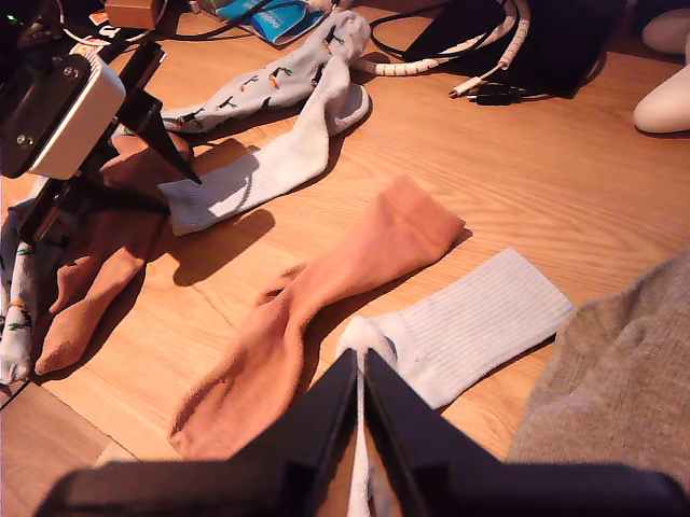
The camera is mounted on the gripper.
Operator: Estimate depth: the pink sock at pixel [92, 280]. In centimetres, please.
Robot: The estimated depth of the pink sock at pixel [92, 280] from the camera is 38.9 cm.
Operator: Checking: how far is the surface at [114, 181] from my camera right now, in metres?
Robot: The distance from the camera to the surface at [114, 181] is 0.434 m.
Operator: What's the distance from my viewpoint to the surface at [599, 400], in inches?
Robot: The distance from the camera to the surface at [599, 400] is 10.2 in.
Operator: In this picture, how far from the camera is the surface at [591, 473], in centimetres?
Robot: The depth of the surface at [591, 473] is 5.5 cm.
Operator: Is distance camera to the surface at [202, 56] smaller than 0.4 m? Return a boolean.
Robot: False
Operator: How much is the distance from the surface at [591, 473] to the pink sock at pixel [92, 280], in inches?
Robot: Going straight from the surface at [591, 473] to the pink sock at pixel [92, 280] covers 16.0 in.
